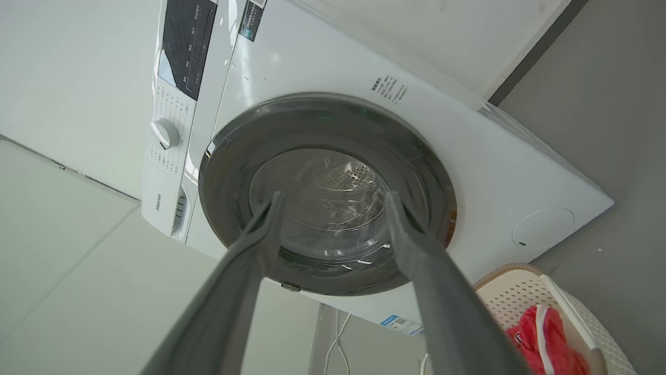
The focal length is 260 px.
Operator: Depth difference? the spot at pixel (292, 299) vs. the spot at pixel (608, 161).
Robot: 36.8 inches.
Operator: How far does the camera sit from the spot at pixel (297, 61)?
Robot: 14.8 inches.
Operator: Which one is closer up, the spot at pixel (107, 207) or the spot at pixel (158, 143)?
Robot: The spot at pixel (158, 143).
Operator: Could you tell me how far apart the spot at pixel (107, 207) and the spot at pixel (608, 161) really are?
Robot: 75.7 inches.
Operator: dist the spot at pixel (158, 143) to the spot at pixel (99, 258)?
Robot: 40.4 inches.
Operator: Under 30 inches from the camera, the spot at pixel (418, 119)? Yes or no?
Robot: Yes.
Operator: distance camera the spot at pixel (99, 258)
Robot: 44.3 inches.
